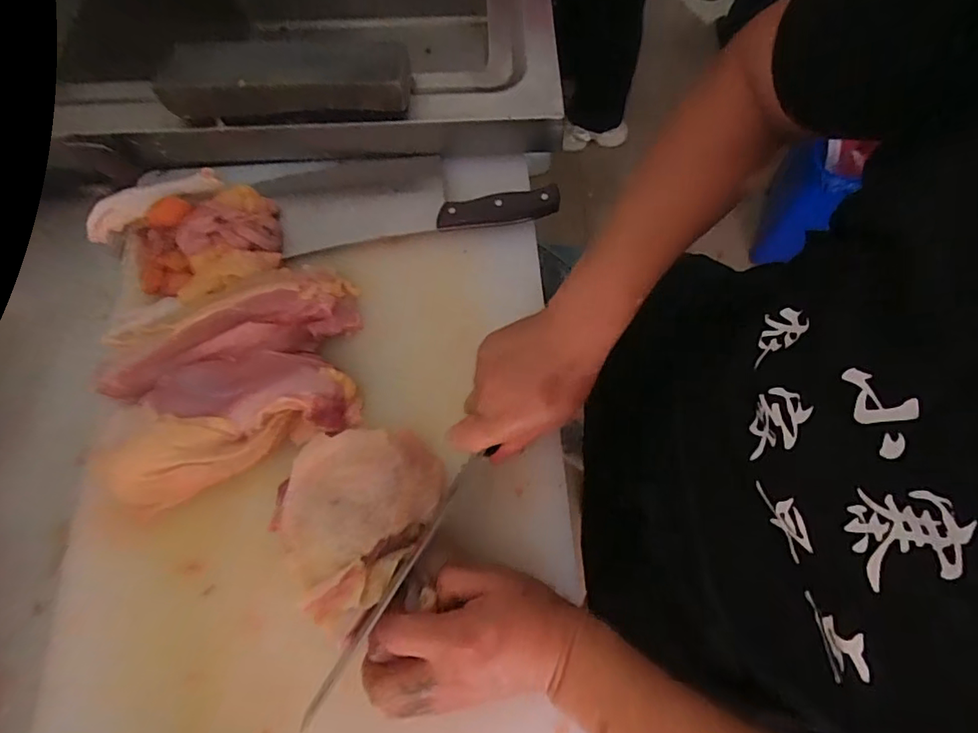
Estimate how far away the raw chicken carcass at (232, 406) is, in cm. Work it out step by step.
Endpoints: (107, 398), (352, 286)
Actual size ≈ 23.2 cm
Size in pixels = √((352 - 107)² + (398 - 286)²) = 269 px
Focal length ≈ 530 px
Depth = focal length × actual size / size in pixels = 530 × 23.2 / 269 = 45.7 cm
